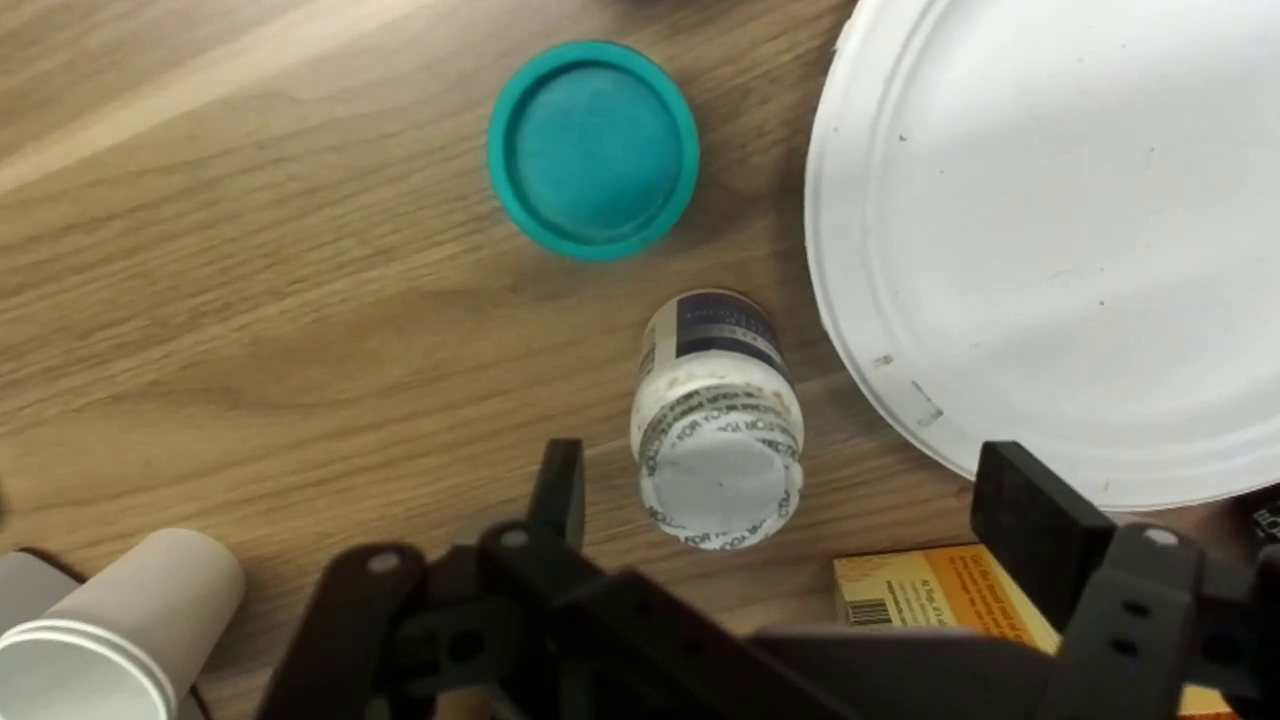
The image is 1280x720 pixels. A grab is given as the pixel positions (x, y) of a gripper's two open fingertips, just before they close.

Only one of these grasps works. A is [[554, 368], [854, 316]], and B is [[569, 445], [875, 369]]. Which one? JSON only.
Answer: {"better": "B", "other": "slips"}

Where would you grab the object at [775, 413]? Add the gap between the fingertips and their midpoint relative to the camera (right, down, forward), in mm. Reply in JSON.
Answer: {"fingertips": [[597, 423], [835, 411]], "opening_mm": 65, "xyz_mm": [20, 15, 201]}

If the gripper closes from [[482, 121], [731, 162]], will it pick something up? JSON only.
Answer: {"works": true}

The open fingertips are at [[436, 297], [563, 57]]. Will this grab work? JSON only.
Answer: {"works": false, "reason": "finger_hits_object"}

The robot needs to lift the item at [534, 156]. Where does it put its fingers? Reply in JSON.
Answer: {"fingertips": [[501, 45], [703, 231]]}

